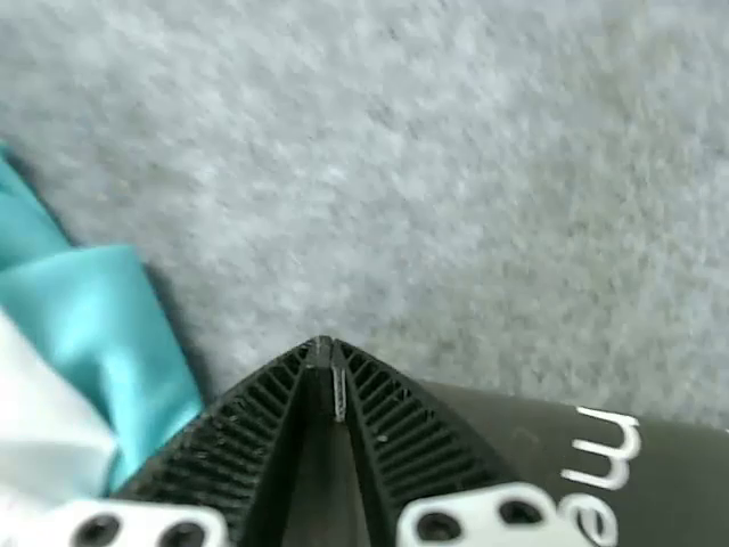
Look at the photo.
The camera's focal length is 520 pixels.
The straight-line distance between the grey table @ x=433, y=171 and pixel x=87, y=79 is 9.4 cm.
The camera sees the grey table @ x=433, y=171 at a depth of 13.4 cm.
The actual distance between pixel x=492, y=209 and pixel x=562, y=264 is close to 2.3 cm.
